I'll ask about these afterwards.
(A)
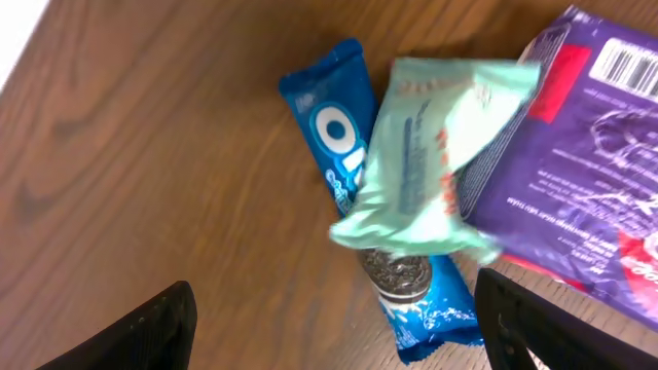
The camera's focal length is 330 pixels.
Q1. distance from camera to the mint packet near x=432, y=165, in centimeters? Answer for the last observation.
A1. 16.4 centimetres.

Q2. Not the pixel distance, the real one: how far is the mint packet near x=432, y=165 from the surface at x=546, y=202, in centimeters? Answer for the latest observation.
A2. Somewhere around 5.4 centimetres.

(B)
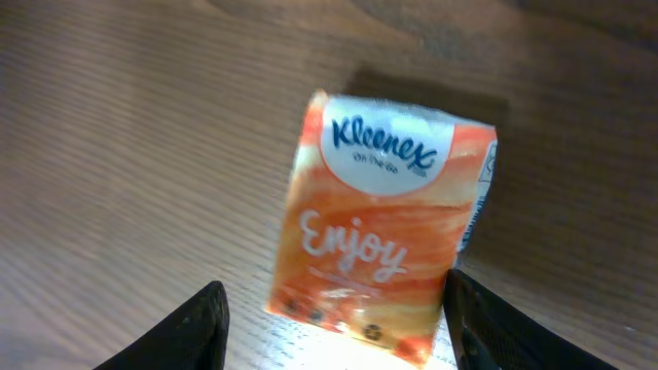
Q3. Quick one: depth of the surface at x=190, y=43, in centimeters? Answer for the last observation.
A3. Somewhere near 14.3 centimetres.

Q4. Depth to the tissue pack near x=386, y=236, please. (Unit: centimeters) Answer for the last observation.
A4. It's roughly 8.9 centimetres from the lens.

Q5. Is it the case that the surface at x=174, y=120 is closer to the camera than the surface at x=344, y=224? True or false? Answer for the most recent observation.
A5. false

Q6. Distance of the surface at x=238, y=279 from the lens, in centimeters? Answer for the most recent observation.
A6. It's about 13.9 centimetres away.

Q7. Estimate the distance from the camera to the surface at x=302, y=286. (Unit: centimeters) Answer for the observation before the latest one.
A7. Roughly 23.5 centimetres.

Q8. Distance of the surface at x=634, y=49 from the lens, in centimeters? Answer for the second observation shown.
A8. Around 9.6 centimetres.

